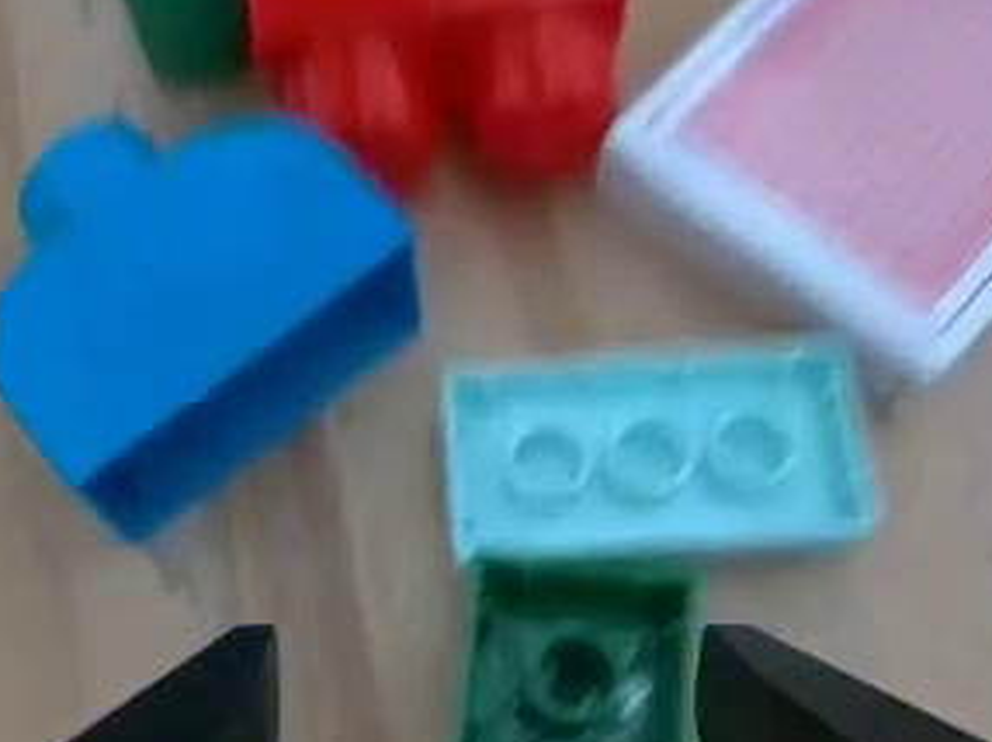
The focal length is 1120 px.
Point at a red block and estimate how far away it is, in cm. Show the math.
Pixel: (431, 22)
Edge pixels: (268, 77), (618, 28)
Span in the image = sqrt((618 - 268)**2 + (77 - 28)**2) = 353 px
Physical span ~ 5.9 cm
Distance = focal length * physical span / span in the image = 1120 * 5.9 / 353 = 18.7 cm
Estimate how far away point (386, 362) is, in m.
0.20
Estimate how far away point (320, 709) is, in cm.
17.6
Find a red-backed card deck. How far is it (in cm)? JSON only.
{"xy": [896, 123], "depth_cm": 18.2}
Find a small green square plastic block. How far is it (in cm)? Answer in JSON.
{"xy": [577, 629], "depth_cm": 15.9}
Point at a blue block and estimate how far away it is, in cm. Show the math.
Pixel: (209, 296)
Edge pixels: (14, 412), (344, 153)
Span in the image = sqrt((344 - 14)**2 + (412 - 153)**2) = 420 px
Physical span ~ 6.3 cm
Distance = focal length * physical span / span in the image = 1120 * 6.3 / 420 = 16.8 cm
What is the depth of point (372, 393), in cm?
19.3
